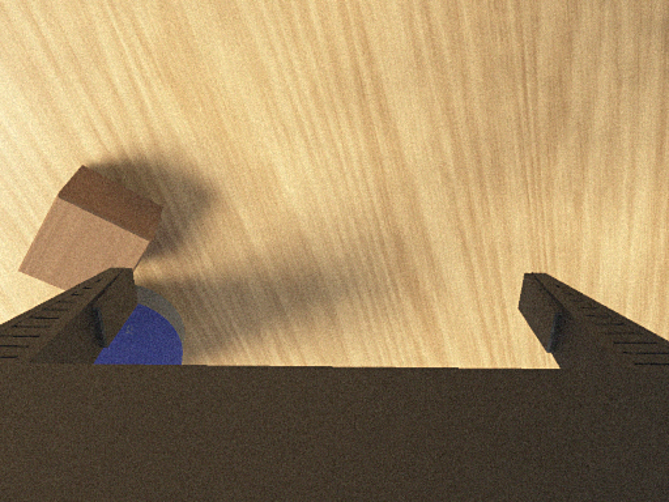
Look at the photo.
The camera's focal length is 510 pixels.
What's the spatial distance between point (x=601, y=233) and the cube at pixel (x=90, y=232)?
A) 17.5 cm B) 53.8 cm C) 25.4 cm D) 37.0 cm
C)
Is point (x=452, y=28) less than 50 cm from the camera?
A) Yes B) No
A)
From where this photo was taken, how far away is the cube at pixel (x=90, y=232)?
A) 27.9 cm B) 19.0 cm C) 12.9 cm
B)
Find the distance between point (x=80, y=280) and the camera.
A) 19.8 cm B) 10.4 cm
A)
Find the distance between point (x=80, y=280) and point (x=452, y=28).
A) 18.4 cm B) 35.6 cm
A)
How far is point (x=128, y=83) from point (x=620, y=271)?
A) 68.8 cm B) 17.4 cm C) 27.5 cm D) 43.5 cm
C)
